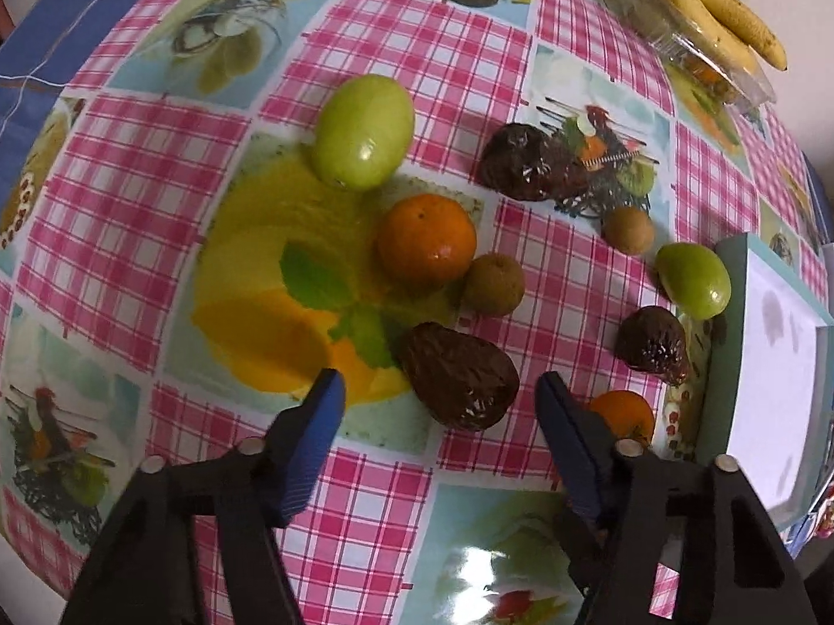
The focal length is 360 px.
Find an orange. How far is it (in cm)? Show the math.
Pixel: (425, 240)
Edge pixels: (381, 264), (469, 219)
Size in pixels = √((469 - 381)² + (264 - 219)²) = 99 px
Physical size ≈ 3.6 cm
Distance = focal length · physical size / size in pixels = 360 · 3.6 / 99 = 13.1 cm
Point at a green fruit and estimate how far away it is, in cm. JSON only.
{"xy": [366, 121], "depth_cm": 12.0}
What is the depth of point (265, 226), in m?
0.137
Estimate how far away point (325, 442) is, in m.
0.092
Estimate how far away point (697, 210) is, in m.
0.206
